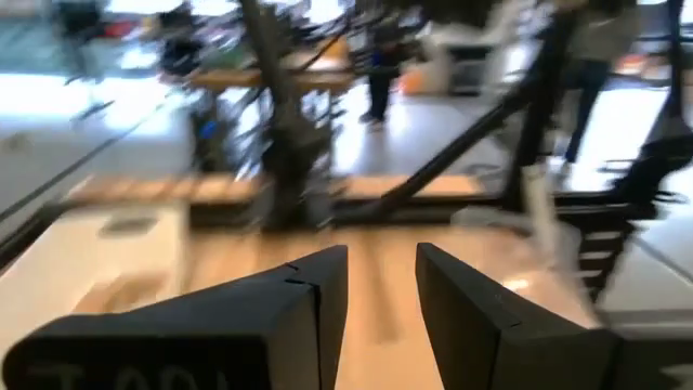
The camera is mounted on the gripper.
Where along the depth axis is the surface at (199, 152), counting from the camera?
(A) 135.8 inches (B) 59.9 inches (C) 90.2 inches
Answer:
(C)
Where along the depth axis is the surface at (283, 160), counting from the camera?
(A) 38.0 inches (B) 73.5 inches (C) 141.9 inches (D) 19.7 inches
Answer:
(D)
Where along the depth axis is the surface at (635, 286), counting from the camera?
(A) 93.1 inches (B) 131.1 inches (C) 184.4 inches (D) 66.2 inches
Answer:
(D)
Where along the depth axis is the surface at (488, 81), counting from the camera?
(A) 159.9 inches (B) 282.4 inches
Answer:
(A)
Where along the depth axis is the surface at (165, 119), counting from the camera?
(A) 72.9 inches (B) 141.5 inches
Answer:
(B)
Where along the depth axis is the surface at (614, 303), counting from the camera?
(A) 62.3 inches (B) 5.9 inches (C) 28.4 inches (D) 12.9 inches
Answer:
(A)
